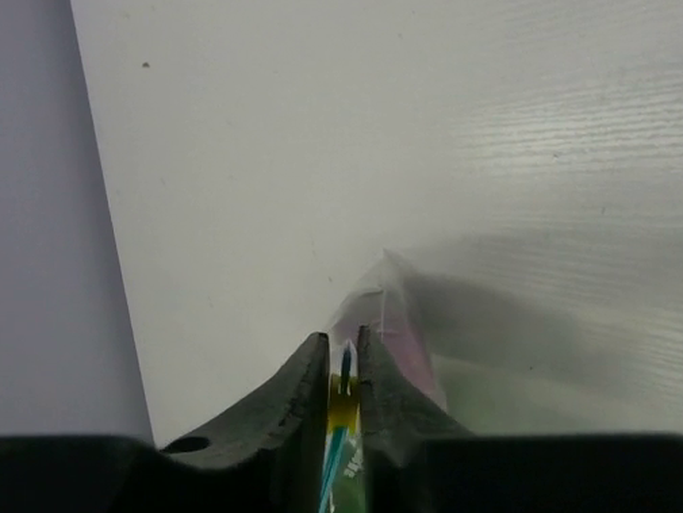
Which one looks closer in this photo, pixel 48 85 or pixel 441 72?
pixel 441 72

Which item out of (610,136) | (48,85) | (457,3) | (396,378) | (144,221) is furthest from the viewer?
(48,85)

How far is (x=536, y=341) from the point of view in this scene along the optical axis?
0.27 m

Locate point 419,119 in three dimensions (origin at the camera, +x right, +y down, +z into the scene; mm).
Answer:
(44, -76, 300)

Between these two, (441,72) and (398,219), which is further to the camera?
(398,219)

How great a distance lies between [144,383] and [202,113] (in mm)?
353

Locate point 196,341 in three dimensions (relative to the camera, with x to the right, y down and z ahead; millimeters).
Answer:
(-141, 84, 527)

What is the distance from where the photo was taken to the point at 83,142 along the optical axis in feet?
2.15

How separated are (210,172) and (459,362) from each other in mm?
266

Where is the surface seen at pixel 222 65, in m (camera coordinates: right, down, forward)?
(-0.091, -0.147, 0.418)

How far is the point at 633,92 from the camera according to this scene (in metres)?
0.22

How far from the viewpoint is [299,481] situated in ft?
0.29

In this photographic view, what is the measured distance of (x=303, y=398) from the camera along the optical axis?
96 mm

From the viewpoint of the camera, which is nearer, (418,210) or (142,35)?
(418,210)

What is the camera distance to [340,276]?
1.209 feet

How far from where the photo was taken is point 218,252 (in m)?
0.47

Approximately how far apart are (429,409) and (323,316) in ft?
0.99

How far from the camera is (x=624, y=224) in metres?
0.23

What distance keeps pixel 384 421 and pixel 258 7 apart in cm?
36.1

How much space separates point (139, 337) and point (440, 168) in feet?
1.51

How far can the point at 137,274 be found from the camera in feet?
1.95

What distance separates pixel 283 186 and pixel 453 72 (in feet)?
0.52

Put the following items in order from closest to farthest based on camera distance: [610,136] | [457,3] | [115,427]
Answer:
[610,136] → [457,3] → [115,427]
